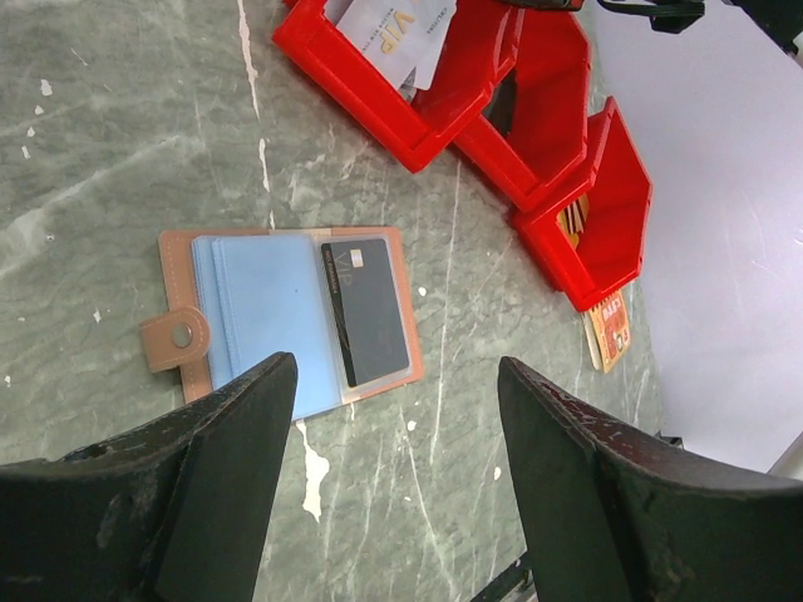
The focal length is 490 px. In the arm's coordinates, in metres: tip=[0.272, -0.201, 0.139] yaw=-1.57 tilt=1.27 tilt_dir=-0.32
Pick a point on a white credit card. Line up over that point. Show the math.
White credit card: pixel (394, 31)
Spot straight below the gripper: (213, 390)
Offset right in the image ≈ 0.066 m
Offset up in the image ≈ 0.221 m
Image right, in the arm's axes = (cos(yaw), sin(yaw)) = (cos(-1.57), sin(-1.57)) = (0.001, -1.000)
Image up, in the arm's axes = (-sin(yaw), cos(yaw)) = (1.000, 0.001)
Move = offset right * image right + offset up * image up = 0.066 * (0.001, -1.000) + 0.221 * (1.000, 0.001) = (0.221, -0.066) m
Target = tip + move = (0.272, -0.201) + (0.221, -0.066) = (0.493, -0.267) m
Length of the move = sqrt(0.221^2 + (-0.066)^2) = 0.231 m
Already lined up (within 0.02 m)? 0.231 >= 0.02, so no
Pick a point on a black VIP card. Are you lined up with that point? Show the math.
Black VIP card: pixel (355, 264)
Spot straight below the gripper: (213, 390)
Offset right in the image ≈ 0.075 m
Offset up in the image ≈ 0.081 m
Image right, in the arm's axes = (cos(yaw), sin(yaw)) = (cos(-1.57), sin(-1.57)) = (0.001, -1.000)
Image up, in the arm's axes = (-sin(yaw), cos(yaw)) = (1.000, 0.001)
Move = offset right * image right + offset up * image up = 0.075 * (0.001, -1.000) + 0.081 * (1.000, 0.001) = (0.081, -0.075) m
Target = tip + move = (0.272, -0.201) + (0.081, -0.075) = (0.353, -0.276) m
Length of the move = sqrt(0.081^2 + (-0.075)^2) = 0.110 m
Lined up (within 0.02 m)? 0.110 >= 0.02, so no
